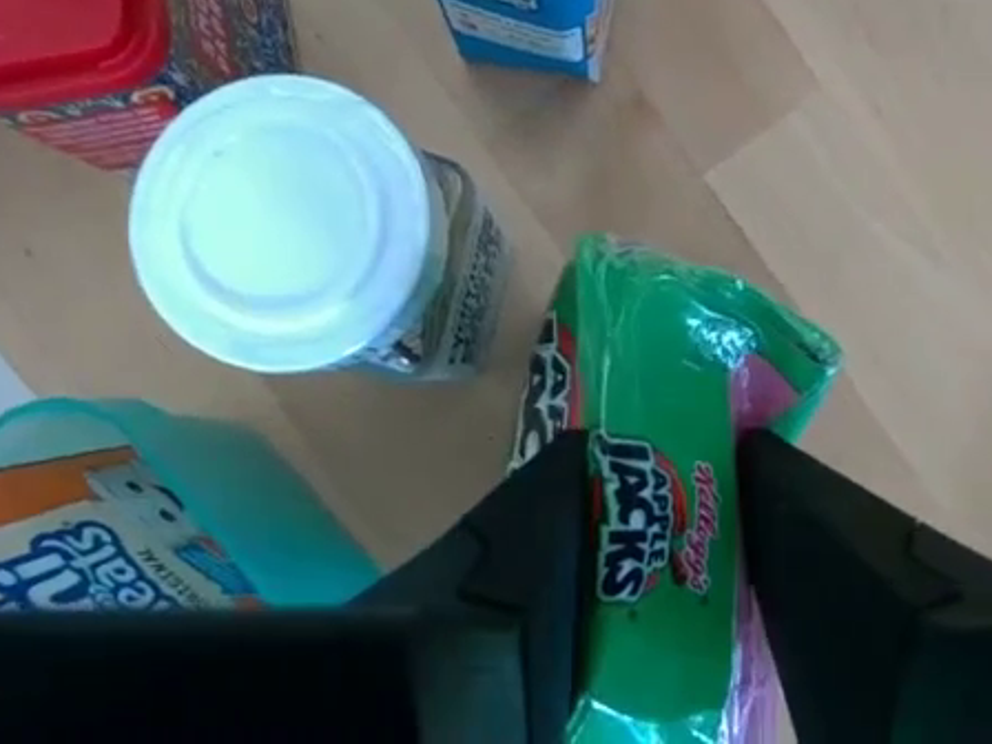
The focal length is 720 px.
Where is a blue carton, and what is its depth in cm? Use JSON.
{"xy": [530, 3], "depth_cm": 16.8}
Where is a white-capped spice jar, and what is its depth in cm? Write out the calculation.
Position in the image: (286, 222)
Edge pixels: (314, 370), (326, 80)
Size in the image = √((326 - 314)² + (370 - 80)²) = 290 px
Real size ≈ 4.2 cm
Depth = focal length × real size / size in the image = 720 × 4.2 / 290 = 10.4 cm
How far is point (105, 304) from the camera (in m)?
0.206
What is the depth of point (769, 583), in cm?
9.1
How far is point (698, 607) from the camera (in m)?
0.088
